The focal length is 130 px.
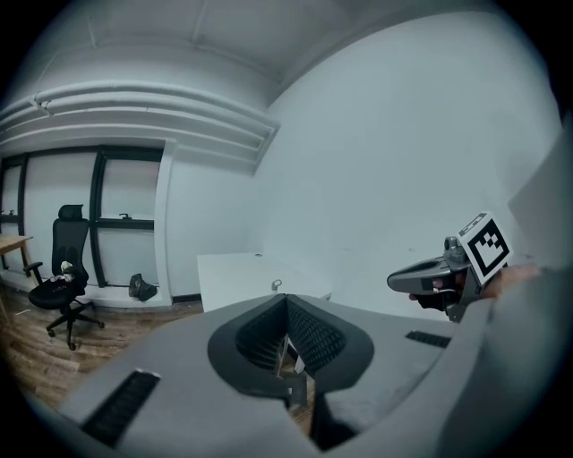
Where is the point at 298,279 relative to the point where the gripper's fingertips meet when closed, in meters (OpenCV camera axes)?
(0.070, 0.267, 0.702)

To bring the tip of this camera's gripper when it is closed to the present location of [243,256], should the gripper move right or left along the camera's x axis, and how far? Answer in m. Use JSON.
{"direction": "left", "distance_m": 0.371}

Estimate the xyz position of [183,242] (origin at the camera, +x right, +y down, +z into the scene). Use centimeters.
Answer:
(-112.4, 16.0, 128.6)

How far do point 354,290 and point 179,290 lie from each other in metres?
1.801

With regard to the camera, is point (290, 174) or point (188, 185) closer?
point (290, 174)

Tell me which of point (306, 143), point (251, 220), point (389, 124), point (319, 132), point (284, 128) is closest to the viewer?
point (389, 124)

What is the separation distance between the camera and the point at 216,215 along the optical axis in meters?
1.461

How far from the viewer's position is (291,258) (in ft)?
3.215

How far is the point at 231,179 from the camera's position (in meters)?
1.498

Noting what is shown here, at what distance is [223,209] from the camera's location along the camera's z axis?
149.8 centimetres

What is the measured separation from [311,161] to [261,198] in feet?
2.319

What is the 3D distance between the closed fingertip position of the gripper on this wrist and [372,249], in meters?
0.568

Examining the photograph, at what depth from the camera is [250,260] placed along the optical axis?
1.041 m

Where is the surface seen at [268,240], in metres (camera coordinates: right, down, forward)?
(-0.169, 0.112, 1.263)

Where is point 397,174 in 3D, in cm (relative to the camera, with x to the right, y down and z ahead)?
(46.4, -22.3, 44.8)

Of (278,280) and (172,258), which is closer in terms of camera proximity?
(278,280)

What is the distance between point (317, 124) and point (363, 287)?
1.050 meters

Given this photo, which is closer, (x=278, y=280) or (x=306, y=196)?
(x=278, y=280)

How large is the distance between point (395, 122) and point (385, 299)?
0.791 m

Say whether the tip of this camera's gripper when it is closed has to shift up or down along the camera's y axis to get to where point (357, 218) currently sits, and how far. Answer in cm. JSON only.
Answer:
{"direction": "up", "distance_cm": 9.9}

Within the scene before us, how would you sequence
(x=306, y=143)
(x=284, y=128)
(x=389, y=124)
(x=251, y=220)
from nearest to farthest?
(x=389, y=124) < (x=306, y=143) < (x=284, y=128) < (x=251, y=220)

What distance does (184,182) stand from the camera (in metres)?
1.206

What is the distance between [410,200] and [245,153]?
1.713 m

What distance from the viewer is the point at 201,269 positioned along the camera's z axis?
75.3 cm

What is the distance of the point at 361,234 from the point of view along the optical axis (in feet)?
1.912

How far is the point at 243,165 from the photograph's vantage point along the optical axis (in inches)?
61.18

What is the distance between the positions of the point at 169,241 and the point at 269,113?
76.40 inches
